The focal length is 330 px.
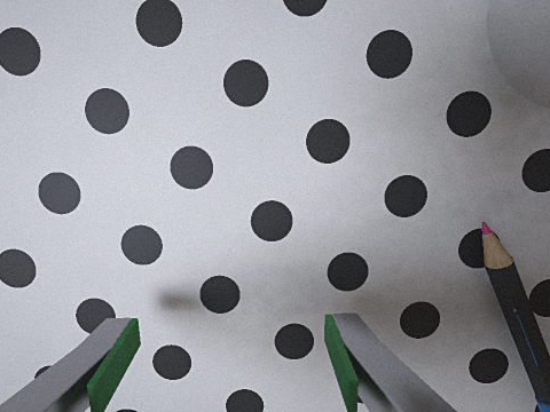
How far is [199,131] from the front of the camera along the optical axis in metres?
0.120

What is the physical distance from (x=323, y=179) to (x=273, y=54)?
0.048 metres

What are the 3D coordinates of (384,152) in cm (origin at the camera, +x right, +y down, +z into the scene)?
(4.0, -2.0, 12.6)

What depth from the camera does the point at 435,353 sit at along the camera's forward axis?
0.141 m

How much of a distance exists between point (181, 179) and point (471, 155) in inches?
4.23

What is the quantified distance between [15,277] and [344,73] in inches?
5.81

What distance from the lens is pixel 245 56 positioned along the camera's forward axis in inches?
4.61

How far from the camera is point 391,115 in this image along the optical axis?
12.3cm

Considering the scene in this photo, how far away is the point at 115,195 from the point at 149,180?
0.014 metres

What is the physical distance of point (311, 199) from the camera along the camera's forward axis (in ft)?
0.417

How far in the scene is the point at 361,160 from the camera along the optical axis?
0.126 m

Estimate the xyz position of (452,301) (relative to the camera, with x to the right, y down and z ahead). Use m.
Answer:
(0.070, 0.038, 0.138)

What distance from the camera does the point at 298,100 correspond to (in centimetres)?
12.1

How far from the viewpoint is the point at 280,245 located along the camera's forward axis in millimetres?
130
